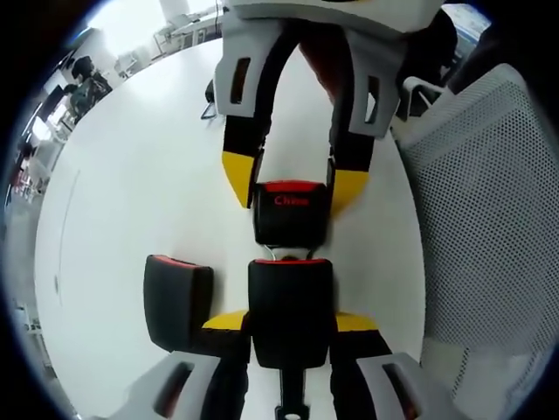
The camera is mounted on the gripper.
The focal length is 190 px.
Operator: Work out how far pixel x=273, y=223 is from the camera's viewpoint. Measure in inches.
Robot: 4.7 inches
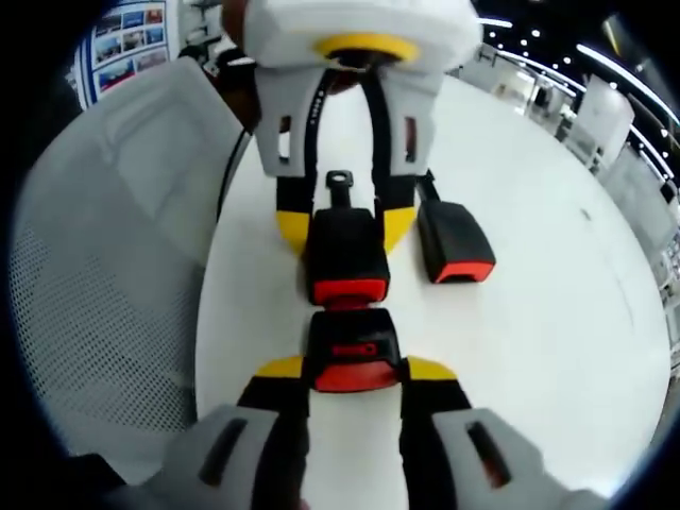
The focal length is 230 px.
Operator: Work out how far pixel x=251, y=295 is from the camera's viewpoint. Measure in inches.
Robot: 6.1 inches
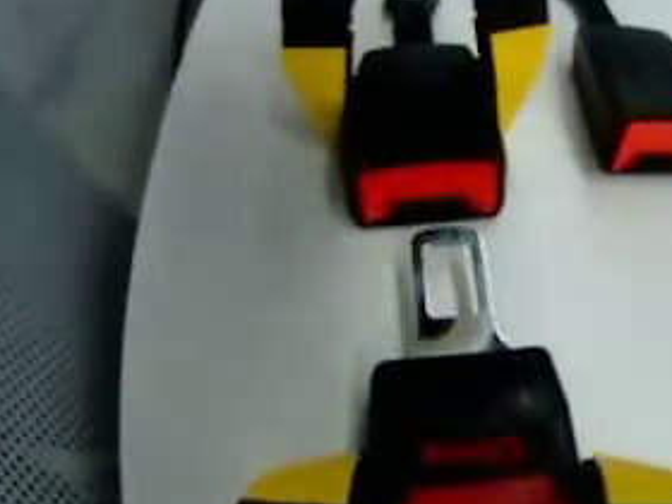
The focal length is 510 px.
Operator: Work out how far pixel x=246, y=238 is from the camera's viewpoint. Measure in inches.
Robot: 7.1 inches
